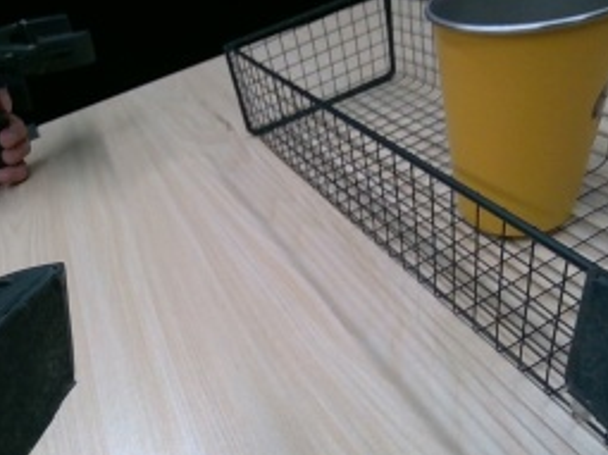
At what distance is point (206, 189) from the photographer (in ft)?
1.26

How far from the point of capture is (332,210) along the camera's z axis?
33.3cm

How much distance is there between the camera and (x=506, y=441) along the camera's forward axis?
197mm

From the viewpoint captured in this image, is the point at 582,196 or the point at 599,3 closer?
the point at 599,3

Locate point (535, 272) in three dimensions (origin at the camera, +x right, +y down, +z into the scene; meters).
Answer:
(0.111, 0.022, 0.258)

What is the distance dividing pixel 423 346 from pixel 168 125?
13.71 inches

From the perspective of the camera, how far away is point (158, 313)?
28.6 centimetres

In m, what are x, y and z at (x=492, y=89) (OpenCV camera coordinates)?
(0.078, -0.058, 0.224)

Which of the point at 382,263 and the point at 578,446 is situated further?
the point at 382,263

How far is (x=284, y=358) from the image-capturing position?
24.6 cm

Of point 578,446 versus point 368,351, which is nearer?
point 578,446

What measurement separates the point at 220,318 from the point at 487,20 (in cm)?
20.9

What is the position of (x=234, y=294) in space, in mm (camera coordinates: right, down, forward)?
(-39, 38, 287)

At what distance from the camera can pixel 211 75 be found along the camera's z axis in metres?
0.58

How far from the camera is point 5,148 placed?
437 millimetres

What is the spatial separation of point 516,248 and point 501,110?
3.10 inches

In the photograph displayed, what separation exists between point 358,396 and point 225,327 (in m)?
0.08

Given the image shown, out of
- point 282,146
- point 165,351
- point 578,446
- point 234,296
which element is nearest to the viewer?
point 578,446

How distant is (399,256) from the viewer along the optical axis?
28.6 centimetres

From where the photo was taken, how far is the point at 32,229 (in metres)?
0.39

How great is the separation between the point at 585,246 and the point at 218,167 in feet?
0.84

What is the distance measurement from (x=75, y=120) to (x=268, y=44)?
0.789 ft

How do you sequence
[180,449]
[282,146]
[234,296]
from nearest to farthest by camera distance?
[180,449] < [234,296] < [282,146]
